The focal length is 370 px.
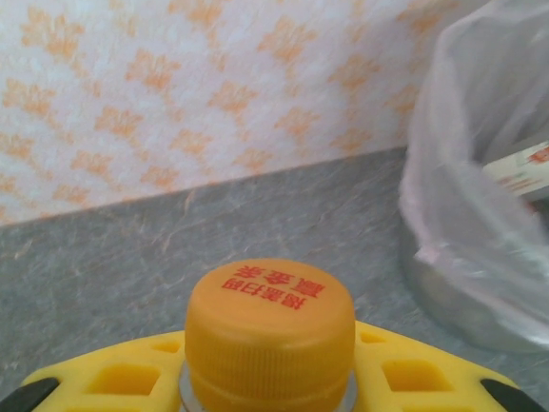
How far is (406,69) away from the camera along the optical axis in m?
0.428

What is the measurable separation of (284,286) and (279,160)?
486 mm

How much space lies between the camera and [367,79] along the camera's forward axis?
17.06 inches

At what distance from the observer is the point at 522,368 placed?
40.9 cm

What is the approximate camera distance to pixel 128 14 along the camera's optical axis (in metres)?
0.327

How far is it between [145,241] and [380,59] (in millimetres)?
399

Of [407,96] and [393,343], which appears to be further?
[407,96]

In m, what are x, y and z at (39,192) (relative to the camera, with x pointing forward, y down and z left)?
(0.545, -0.020, 0.352)

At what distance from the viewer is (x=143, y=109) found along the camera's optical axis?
42.9 cm

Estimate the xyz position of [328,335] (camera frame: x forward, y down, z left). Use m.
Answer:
(0.062, 0.021, -0.009)

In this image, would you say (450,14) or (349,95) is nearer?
(450,14)

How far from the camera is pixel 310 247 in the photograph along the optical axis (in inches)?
19.89

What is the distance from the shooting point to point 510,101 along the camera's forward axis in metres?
0.357

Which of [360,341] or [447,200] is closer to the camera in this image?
[360,341]

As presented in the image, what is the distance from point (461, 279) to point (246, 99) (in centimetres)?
29.5

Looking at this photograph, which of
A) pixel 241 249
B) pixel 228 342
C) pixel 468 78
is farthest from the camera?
pixel 241 249

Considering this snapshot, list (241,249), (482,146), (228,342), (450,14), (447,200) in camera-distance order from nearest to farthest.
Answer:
(228,342) → (447,200) → (450,14) → (482,146) → (241,249)

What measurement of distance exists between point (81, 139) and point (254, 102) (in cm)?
22.4

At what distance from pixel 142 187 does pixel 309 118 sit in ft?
0.912

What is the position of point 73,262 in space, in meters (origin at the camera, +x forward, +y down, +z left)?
(0.547, 0.084, 0.300)

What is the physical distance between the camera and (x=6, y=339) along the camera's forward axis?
1.666 feet

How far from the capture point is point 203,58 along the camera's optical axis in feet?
1.243

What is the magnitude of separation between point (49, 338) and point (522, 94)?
2.068 feet
